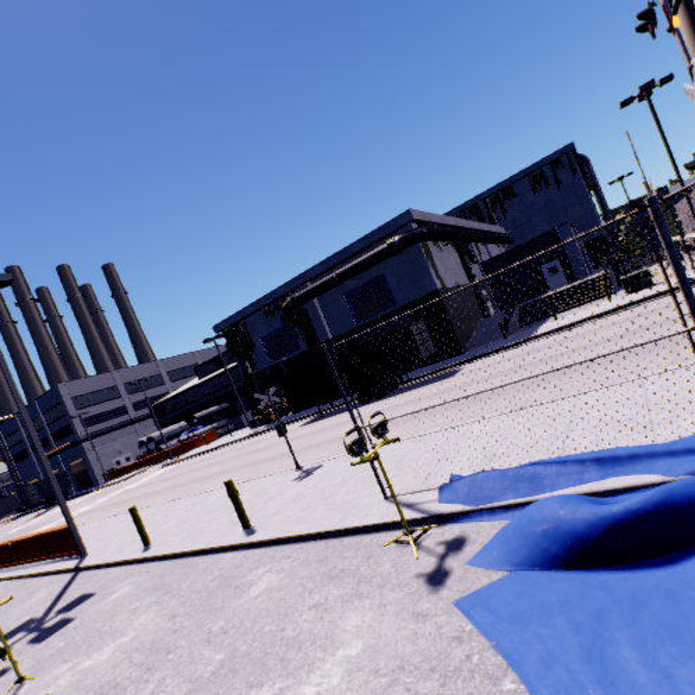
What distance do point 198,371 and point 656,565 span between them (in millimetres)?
65326

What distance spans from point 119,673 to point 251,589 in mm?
2044

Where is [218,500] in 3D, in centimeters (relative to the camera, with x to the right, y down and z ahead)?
(-434, 514, 1458)

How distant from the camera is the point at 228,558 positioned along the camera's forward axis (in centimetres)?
883

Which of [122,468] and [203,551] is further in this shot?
[122,468]

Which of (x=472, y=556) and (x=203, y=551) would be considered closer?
(x=472, y=556)

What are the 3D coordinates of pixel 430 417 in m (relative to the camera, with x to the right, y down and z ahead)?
(2.87, 2.49, 15.47)

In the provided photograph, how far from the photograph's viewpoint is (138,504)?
23.9m

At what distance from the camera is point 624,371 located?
1145 centimetres

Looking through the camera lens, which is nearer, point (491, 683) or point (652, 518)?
point (491, 683)

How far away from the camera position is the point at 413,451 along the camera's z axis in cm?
1082

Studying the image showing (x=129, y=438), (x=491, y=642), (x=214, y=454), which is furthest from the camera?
(x=129, y=438)

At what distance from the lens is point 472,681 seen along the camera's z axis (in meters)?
3.51

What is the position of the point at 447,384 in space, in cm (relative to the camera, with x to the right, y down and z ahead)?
(487, 187, 2195)

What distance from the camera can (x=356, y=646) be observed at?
14.8 ft

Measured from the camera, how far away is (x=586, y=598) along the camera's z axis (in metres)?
3.87

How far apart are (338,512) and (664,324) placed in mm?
13387

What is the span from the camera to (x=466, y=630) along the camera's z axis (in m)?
4.13

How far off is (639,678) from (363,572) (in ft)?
12.0

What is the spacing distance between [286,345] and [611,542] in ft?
121

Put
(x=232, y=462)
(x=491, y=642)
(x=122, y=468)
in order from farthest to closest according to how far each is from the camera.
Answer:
(x=122, y=468) → (x=232, y=462) → (x=491, y=642)

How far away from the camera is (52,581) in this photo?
13.2 meters

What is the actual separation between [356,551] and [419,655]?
9.27 ft
